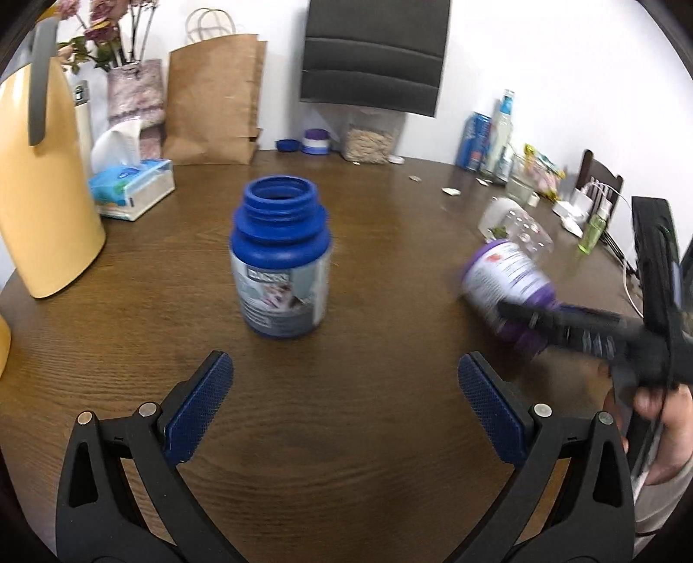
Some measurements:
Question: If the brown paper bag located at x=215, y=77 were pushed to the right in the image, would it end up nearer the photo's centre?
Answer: yes

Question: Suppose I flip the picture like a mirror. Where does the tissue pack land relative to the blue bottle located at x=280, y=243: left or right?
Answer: right

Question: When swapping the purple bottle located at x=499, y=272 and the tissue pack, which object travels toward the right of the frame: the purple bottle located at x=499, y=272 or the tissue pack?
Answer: the tissue pack

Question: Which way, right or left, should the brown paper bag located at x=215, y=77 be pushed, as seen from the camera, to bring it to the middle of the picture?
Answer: right

